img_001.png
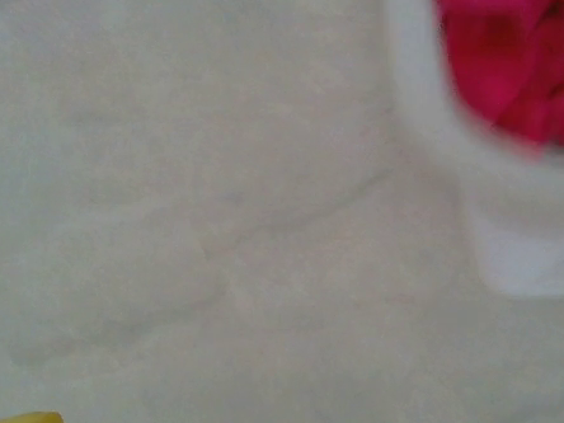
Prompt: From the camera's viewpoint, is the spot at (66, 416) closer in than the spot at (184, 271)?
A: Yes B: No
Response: A

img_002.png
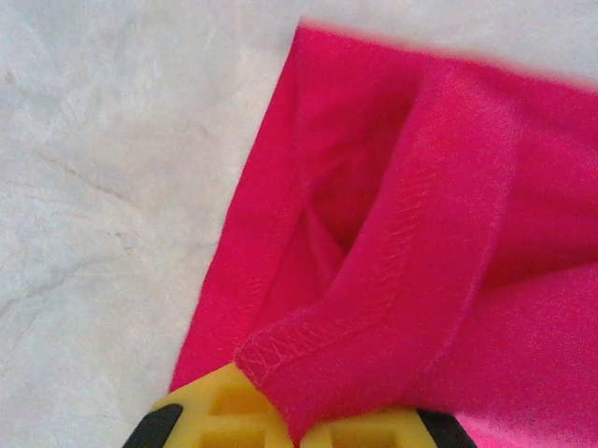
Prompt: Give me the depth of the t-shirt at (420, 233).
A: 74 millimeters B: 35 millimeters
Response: A

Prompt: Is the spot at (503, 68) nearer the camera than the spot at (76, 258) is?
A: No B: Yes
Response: B

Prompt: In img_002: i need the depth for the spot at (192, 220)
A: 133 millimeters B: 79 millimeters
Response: A

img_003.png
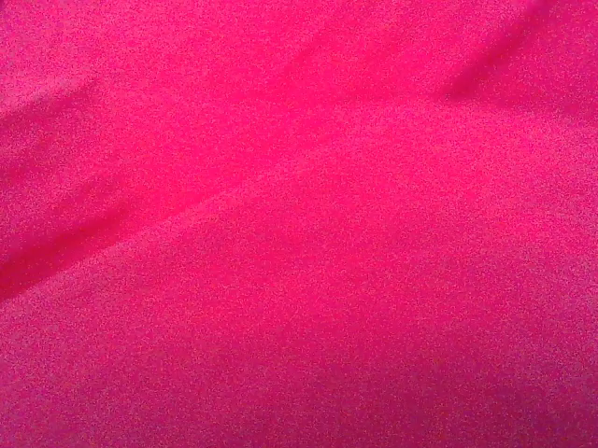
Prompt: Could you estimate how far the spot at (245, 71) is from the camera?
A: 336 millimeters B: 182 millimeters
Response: B

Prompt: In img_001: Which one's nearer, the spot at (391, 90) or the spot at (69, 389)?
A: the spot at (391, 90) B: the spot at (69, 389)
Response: B

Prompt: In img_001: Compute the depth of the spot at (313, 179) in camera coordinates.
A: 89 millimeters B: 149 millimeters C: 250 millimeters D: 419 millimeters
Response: C

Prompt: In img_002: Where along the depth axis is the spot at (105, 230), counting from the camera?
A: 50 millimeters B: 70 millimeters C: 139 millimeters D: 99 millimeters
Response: C

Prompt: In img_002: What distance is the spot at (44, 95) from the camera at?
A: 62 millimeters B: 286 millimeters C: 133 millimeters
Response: C

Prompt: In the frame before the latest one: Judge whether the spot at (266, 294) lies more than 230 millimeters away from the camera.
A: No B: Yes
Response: A

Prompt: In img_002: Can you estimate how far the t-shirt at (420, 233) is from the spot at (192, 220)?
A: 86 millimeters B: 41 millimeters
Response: A

